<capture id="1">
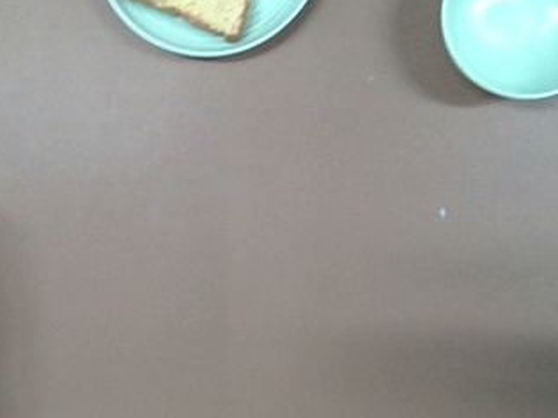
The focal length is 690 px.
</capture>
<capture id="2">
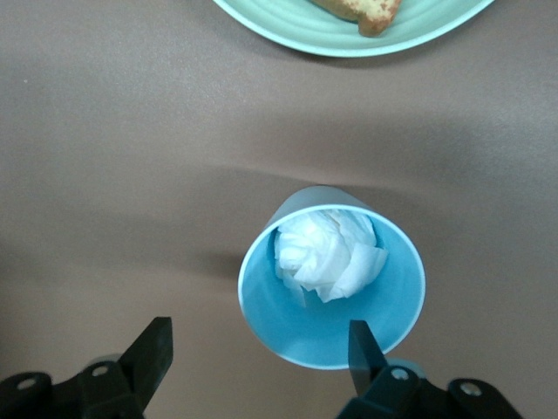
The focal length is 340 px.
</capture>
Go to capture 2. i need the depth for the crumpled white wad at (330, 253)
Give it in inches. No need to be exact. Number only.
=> 7
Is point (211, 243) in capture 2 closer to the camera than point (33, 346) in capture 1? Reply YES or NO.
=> YES.
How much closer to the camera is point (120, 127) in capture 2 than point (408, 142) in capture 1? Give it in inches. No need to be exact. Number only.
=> 16
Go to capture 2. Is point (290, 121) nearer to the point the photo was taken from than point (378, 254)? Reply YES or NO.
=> NO.
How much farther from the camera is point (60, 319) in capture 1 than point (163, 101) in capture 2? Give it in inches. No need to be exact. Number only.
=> 17
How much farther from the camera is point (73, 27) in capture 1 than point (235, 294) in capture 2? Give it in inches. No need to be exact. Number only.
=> 15
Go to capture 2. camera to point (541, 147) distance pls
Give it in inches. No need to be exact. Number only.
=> 8
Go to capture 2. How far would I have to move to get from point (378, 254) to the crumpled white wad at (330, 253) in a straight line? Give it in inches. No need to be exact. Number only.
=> 1
